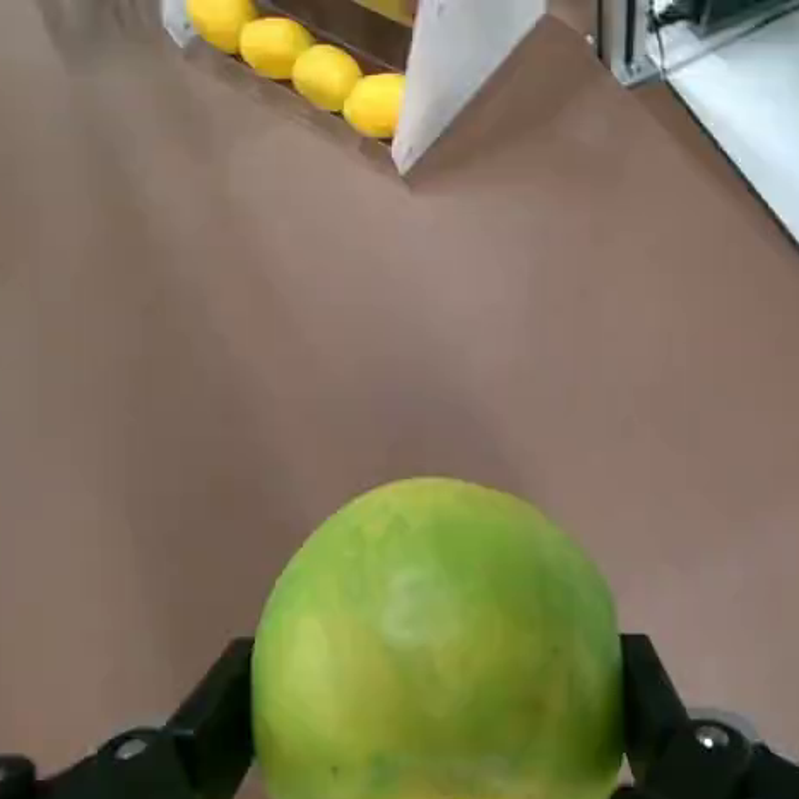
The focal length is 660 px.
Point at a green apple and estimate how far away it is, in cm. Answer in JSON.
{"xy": [437, 657], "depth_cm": 10.8}
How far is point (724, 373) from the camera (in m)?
0.523
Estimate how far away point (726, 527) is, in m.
0.484
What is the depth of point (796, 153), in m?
0.576
